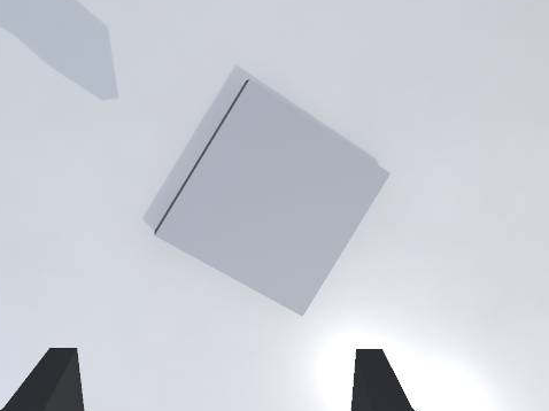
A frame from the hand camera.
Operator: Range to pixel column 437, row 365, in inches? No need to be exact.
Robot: Around 12 in.
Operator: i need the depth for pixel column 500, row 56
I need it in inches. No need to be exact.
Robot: Around 11 in.
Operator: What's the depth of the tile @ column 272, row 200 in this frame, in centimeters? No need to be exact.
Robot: Around 26 cm.
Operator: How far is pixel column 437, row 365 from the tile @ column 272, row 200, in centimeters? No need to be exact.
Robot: Around 13 cm.
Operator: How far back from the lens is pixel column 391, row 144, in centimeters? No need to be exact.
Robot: Around 27 cm.
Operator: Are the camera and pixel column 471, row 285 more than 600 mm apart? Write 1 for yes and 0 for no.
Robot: 0
